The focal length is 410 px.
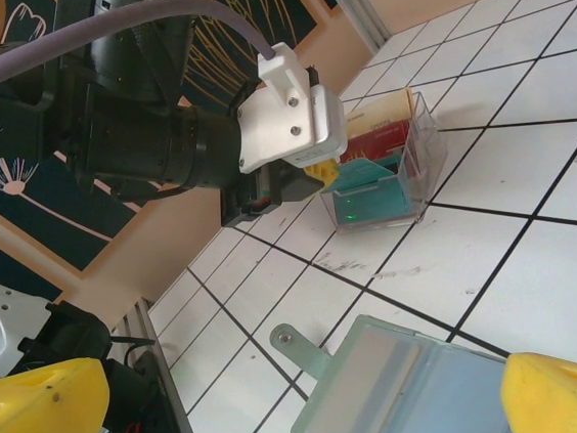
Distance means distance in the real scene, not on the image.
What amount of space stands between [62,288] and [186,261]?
0.691 ft

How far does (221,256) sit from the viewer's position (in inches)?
24.41

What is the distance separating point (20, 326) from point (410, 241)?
366mm

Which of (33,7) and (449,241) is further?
(33,7)

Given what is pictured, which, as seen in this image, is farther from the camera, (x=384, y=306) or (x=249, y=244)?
(x=249, y=244)

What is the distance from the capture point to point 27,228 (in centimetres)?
65.2

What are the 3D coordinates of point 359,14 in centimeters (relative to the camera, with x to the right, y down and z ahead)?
(14.7, -41.6, 84.1)

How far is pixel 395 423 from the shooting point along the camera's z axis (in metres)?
0.235

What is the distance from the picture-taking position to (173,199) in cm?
73.9

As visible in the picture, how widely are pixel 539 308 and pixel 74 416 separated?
245 mm

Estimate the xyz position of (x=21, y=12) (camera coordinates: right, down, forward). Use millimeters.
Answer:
(-400, -305, 617)

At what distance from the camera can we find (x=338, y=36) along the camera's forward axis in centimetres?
84.9

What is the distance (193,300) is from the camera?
0.579m

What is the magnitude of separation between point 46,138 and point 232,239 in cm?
41.0

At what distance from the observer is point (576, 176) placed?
27.9cm

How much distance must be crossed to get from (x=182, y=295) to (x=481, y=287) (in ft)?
1.515

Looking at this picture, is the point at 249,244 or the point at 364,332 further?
the point at 249,244

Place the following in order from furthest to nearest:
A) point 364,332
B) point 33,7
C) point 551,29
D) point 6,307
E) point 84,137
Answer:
point 33,7, point 551,29, point 6,307, point 364,332, point 84,137

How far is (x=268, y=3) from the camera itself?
78.0cm

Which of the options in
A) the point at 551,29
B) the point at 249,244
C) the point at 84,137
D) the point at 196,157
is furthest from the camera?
the point at 249,244

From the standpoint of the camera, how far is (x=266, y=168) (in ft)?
0.917

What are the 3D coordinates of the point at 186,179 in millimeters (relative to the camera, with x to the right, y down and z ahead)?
(-69, -25, 277)

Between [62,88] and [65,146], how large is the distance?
1.41 inches
